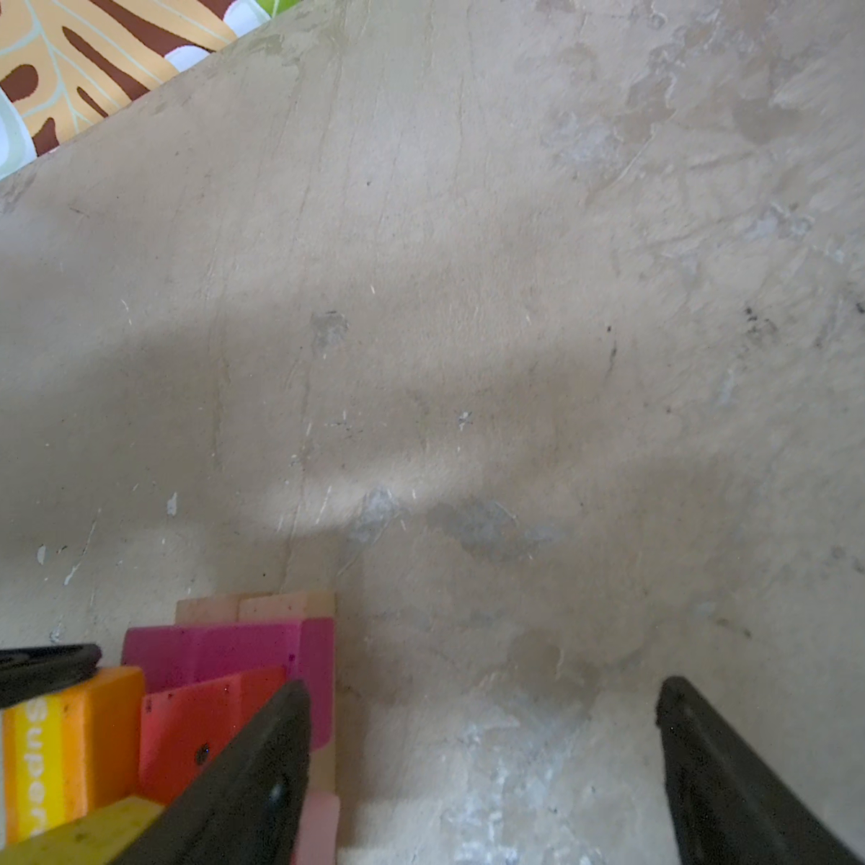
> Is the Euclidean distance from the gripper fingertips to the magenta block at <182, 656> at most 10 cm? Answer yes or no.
yes
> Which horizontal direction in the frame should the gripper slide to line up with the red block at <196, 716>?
left
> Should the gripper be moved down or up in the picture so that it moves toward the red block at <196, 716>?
down
